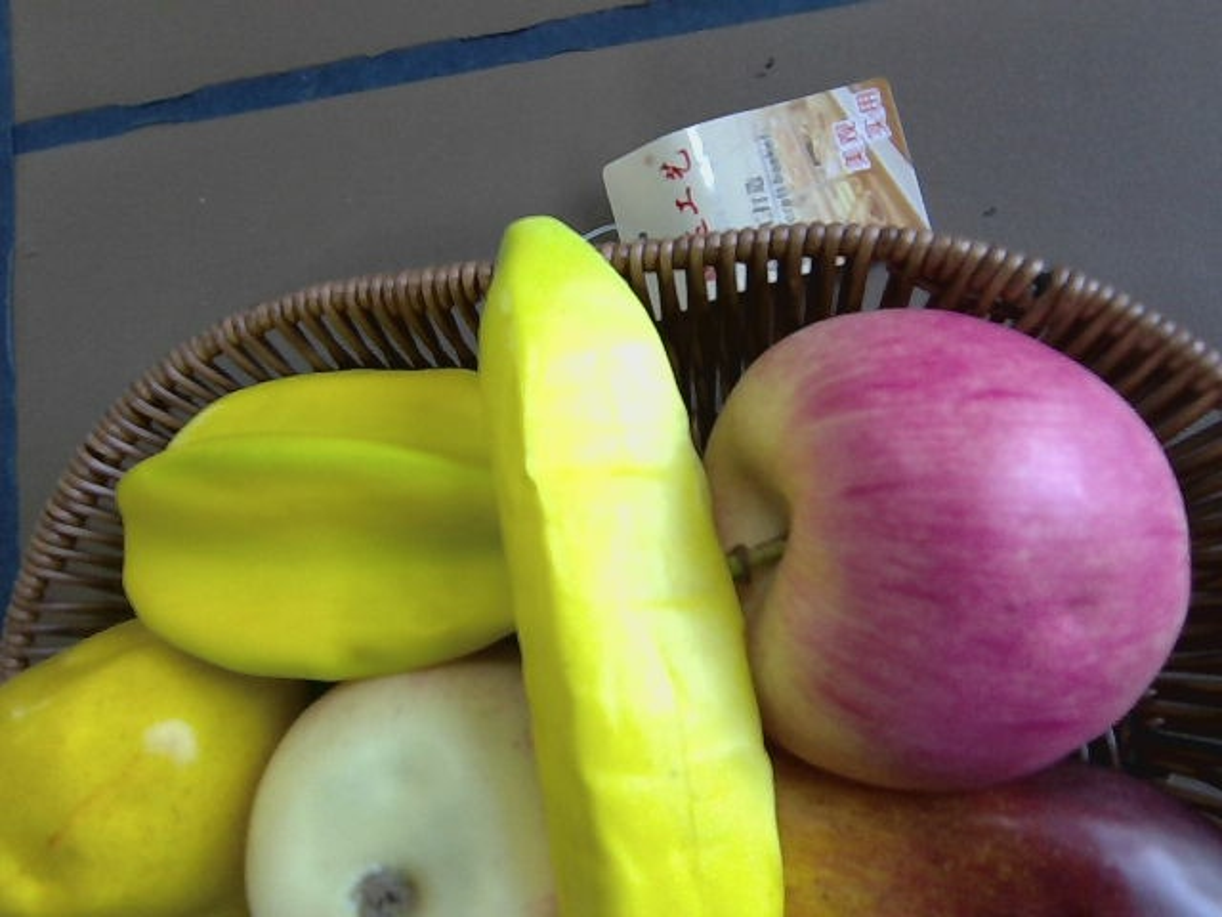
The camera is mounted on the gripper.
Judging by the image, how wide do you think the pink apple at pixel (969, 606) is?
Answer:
About 6.9 centimetres
